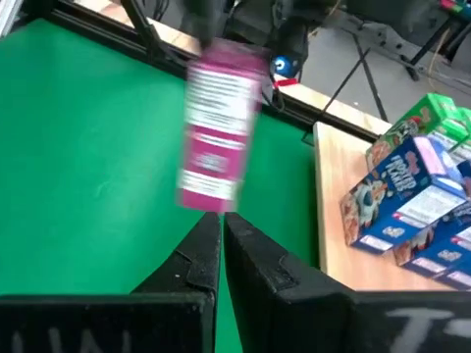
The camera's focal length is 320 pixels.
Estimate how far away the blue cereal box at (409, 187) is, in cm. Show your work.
Physical size ≈ 12.9 cm
Edge pixels: (344, 232), (450, 160)
Apparent size = sqrt((450 - 344)^2 + (232 - 160)^2) = 128 px
Distance from the camera = focal length * physical size / apparent size = 320 * 12.9 / 128 = 32.2 cm
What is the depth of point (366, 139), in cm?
62.6
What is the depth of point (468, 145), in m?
0.389
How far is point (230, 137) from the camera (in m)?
0.212
